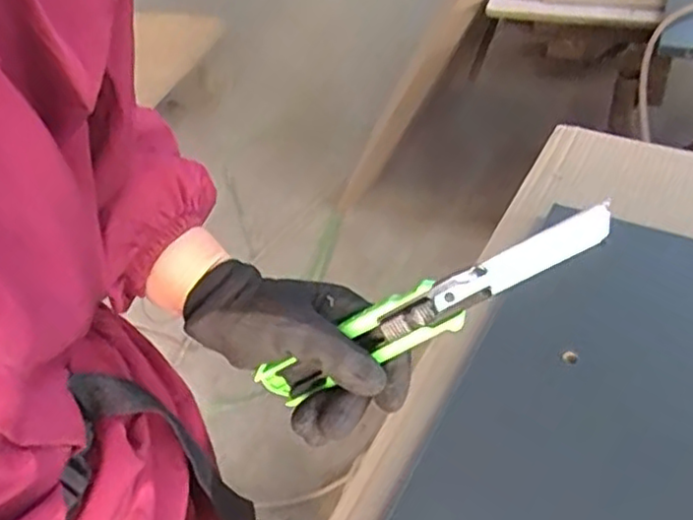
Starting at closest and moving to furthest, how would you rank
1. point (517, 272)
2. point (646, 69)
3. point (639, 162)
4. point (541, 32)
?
point (517, 272) → point (639, 162) → point (646, 69) → point (541, 32)

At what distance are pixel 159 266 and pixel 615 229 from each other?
0.360 m

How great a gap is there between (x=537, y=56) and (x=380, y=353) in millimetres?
1801

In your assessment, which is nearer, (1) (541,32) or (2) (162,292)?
(2) (162,292)

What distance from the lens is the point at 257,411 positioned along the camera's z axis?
4.813ft

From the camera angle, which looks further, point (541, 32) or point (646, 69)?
point (541, 32)

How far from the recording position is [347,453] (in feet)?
4.421

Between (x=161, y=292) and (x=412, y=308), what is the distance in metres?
0.151

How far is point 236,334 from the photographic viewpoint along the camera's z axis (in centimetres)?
39.7

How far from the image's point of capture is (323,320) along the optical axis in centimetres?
38.6

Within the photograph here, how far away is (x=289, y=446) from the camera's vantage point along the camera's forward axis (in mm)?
1432

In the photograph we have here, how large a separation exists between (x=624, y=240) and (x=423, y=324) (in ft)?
0.875

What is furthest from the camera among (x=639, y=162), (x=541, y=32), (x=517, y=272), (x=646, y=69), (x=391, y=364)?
(x=541, y=32)

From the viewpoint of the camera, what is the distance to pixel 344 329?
389 mm

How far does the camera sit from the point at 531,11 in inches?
44.94

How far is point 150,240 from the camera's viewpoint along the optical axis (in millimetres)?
398

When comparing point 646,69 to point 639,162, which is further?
point 646,69

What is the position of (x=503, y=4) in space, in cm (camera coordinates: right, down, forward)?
(26.9, -43.8, 120.9)

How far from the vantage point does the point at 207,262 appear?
1.367ft

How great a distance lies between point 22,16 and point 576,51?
1.980 metres

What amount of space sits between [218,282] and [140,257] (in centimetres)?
4.6

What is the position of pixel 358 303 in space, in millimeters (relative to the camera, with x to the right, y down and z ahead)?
(7, 25, 403)

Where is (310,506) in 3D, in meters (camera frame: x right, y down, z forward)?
(-0.064, 0.438, 1.251)
